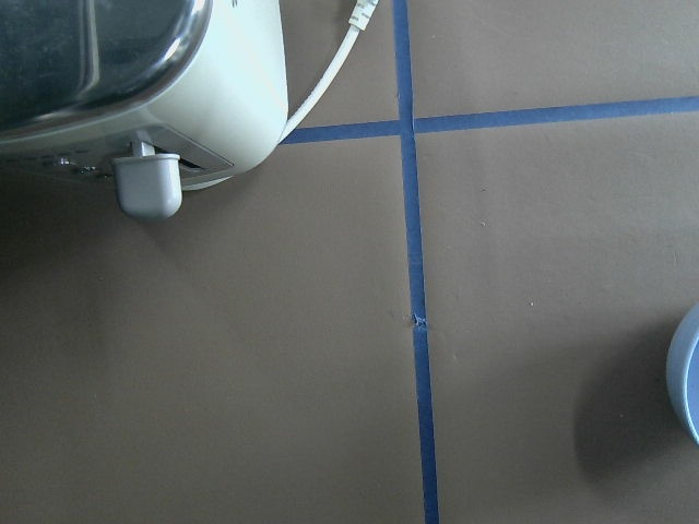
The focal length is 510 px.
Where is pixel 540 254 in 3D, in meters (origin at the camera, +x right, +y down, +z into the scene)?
(0.128, -0.007, 0.342)

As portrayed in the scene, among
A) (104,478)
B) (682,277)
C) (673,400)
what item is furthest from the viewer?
(104,478)

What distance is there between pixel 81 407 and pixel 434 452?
25.4cm

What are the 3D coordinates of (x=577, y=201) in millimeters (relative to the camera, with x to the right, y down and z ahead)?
(151, -42, 338)

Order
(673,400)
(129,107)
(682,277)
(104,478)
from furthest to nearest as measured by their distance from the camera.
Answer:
(104,478)
(682,277)
(673,400)
(129,107)

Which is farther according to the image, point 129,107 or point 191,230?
point 191,230

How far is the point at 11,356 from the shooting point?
14.42 inches

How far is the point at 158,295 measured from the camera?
0.358 meters

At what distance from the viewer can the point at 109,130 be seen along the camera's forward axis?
0.617ft

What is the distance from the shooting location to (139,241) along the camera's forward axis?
14.04 inches

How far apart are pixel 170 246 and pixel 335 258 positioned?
116mm

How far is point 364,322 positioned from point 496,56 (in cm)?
19.9

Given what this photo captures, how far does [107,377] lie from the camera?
0.363m

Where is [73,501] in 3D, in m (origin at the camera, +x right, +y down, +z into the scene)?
(-0.202, 0.173, 0.369)

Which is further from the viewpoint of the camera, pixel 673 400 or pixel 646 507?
pixel 646 507

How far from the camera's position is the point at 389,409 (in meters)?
0.353

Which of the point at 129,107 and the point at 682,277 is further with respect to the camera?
the point at 682,277

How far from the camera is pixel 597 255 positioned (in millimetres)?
339

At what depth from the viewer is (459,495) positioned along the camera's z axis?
0.353m

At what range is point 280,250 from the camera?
0.352 metres

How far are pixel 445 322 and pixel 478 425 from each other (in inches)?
2.95

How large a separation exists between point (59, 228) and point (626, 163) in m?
0.391

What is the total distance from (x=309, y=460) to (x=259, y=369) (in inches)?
2.88
